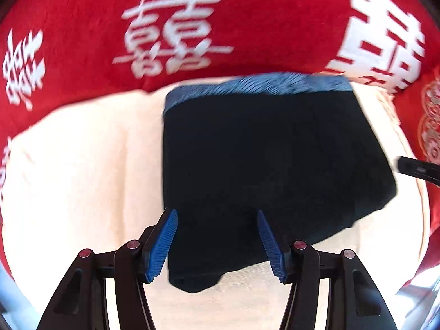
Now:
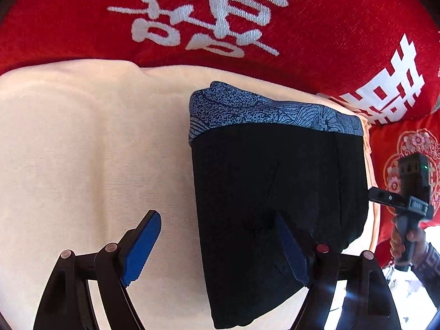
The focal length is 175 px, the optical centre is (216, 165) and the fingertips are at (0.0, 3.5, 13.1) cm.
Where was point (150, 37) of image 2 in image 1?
[145, 72]
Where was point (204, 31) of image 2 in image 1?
[172, 56]
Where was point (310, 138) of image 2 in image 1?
[267, 105]
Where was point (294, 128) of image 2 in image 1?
[238, 97]
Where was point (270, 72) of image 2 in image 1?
[241, 67]
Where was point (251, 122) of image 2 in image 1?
[188, 100]
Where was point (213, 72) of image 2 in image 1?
[193, 82]
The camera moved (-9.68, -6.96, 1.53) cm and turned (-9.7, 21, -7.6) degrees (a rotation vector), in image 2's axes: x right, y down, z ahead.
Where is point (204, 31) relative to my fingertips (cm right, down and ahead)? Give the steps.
Same point in image 1: (172, 56)
Lens distortion: too large to triangulate
Depth by eye ≈ 13.7 cm
Right of the camera ≈ -1.2 cm
Down from the camera ≈ -13.5 cm
From the fingertips = (right, down, depth) - fingertips = (-1.2, -13.5, 13.7) - (0.0, 3.5, 13.1) = (-1.2, -17.0, 0.6) cm
Is that point where the fingertips would close? no
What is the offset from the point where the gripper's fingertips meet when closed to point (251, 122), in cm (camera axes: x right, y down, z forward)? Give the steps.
Same point in image 1: (188, 100)
Lens distortion: small
Corrected for the turn = (188, 100) rotated by (9.7, -21, 7.6) degrees = (122, 42)
Parallax in x = 122 - 251 = -129 px
Pixels from centre = 122 - 216 = -94 px
Depth = (focal length * move right - pixels from centre * move ahead) / parallax = (175 * (-9.68) - (-94) * 1.53) / (-129) = (-1694 - (-143.82)) / (-129) = -1550.18 / (-129) = 12.0 cm
Right of the camera = (x - centre x) * depth / focal length = (251 - 216) * 12.0 / 175 = 2.4 cm
Down from the camera = (y - centre y) * depth / focal length = (122 - 165) * 12.0 / 175 = -2.9 cm
From the fingertips = (right, down, depth) - fingertips = (2.4, -2.9, 12.0) - (0.0, 3.5, 13.1) = (2.4, -6.4, -1.1) cm
Is that point where the fingertips would close? no
